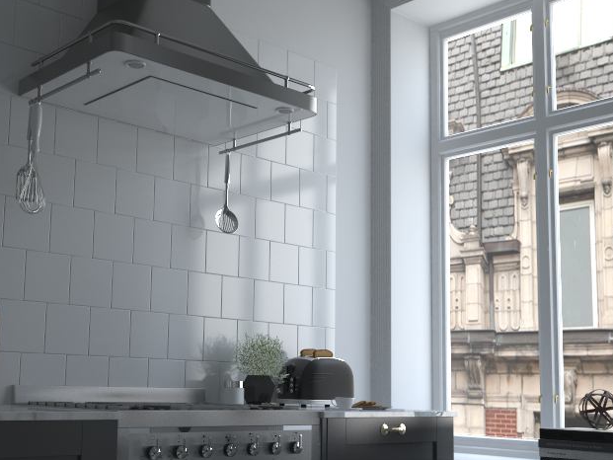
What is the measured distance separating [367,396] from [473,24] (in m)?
1.81

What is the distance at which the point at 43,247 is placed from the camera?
283 cm

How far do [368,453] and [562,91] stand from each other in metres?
1.87

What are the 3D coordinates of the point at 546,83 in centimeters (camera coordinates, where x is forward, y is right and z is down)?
(392, 103, -63)

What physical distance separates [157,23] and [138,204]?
68 centimetres

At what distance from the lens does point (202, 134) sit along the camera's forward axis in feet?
10.7

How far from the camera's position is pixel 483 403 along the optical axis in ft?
12.9

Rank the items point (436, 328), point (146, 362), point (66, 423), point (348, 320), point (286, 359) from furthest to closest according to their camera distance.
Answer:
point (436, 328), point (348, 320), point (286, 359), point (146, 362), point (66, 423)

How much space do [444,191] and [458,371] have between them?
0.85 m

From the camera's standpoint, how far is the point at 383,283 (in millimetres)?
3974

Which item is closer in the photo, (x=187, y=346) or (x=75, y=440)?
(x=75, y=440)

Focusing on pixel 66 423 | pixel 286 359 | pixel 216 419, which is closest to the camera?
pixel 66 423

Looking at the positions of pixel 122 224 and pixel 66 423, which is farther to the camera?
pixel 122 224

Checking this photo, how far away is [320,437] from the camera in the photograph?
9.15ft

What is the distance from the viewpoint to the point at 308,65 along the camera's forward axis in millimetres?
3867

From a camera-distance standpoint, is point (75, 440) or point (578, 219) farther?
point (578, 219)

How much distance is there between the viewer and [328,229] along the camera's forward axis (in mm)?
3835

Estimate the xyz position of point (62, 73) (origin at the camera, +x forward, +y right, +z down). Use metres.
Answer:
(2.63, -0.74, -0.48)

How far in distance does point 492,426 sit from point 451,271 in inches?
28.9

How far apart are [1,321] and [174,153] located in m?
0.94

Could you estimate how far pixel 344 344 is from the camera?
3.83m

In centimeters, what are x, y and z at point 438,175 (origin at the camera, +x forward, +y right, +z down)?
(424, 62, -26)

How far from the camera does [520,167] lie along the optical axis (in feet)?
13.1
